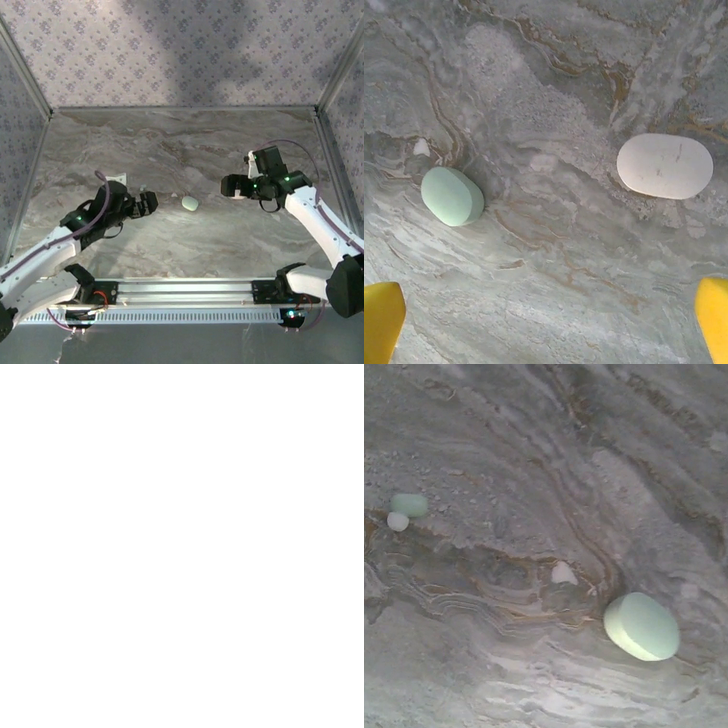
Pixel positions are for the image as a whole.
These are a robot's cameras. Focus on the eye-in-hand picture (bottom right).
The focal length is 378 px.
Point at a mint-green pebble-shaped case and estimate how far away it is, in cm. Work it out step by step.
Position in the image: (642, 626)
Opposite edges: (609, 605), (677, 650)
Size in pixels = √((677 - 609)² + (650 - 605)²) = 82 px
Real size ≈ 6.1 cm
Depth = focal length · real size / size in pixels = 378 · 6.1 / 82 = 28.1 cm
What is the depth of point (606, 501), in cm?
31.9
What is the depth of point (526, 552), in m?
0.27
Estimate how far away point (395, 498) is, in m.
0.22
